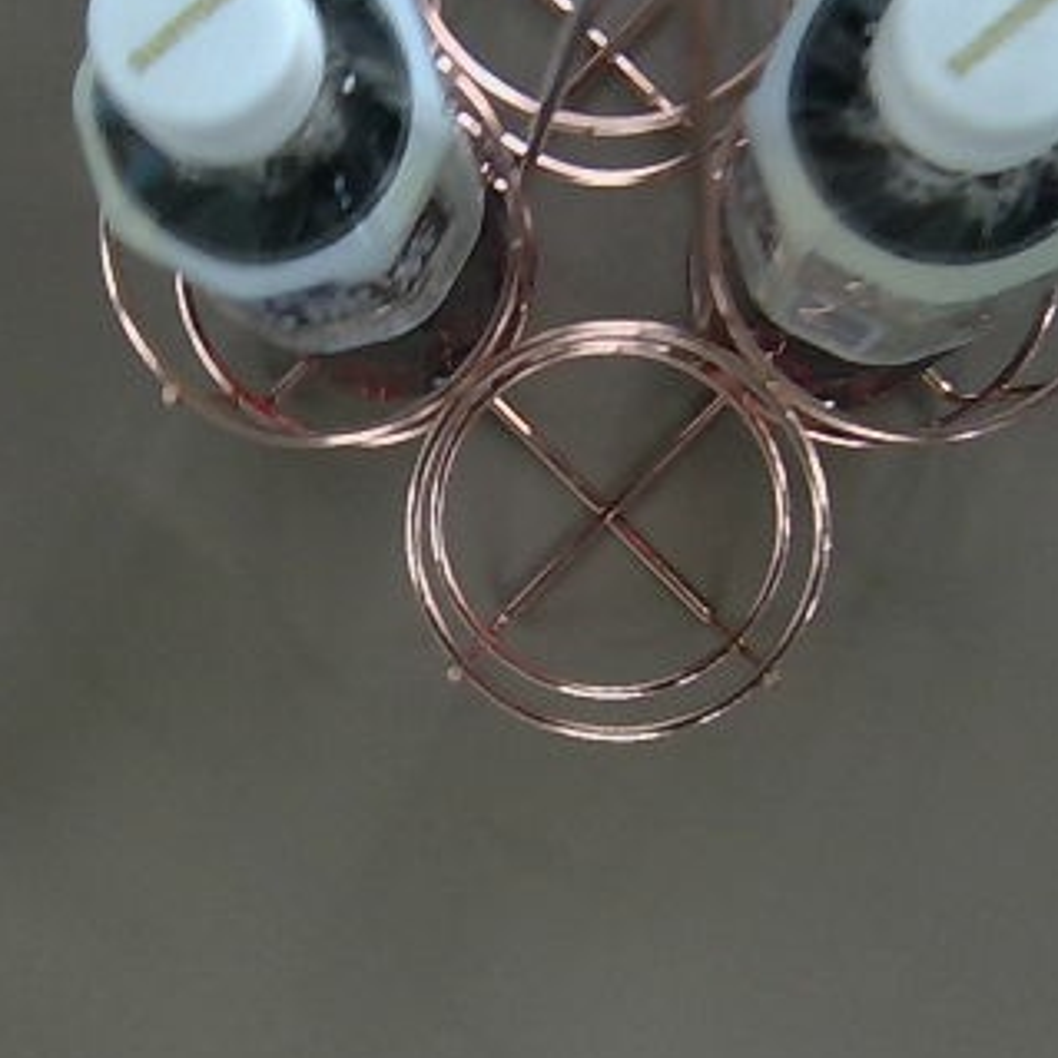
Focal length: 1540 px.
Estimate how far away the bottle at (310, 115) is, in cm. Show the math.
Real size ~ 6.4 cm
Endpoints: (101, 197), (432, 68)
Size in pixels = sqrt((432 - 101)**2 + (197 - 68)**2) = 355 px
Distance from the camera = focal length * real size / size in pixels = 1540 * 6.4 / 355 = 27.8 cm
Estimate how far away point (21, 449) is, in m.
0.452
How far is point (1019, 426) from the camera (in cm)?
43.0
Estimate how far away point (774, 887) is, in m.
0.455
